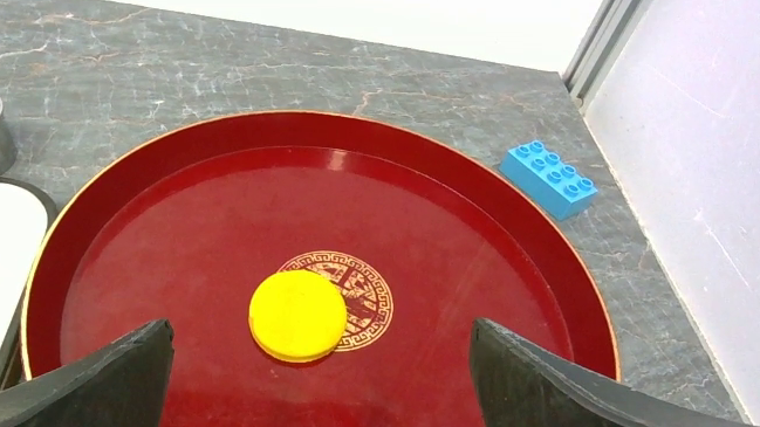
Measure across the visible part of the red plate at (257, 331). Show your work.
Actual size ≈ 28.9 cm
Edges: (24, 331), (611, 331)
Size in the image = 611 - 24 = 587 px
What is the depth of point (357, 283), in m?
0.294
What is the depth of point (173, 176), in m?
0.330
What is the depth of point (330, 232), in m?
0.320
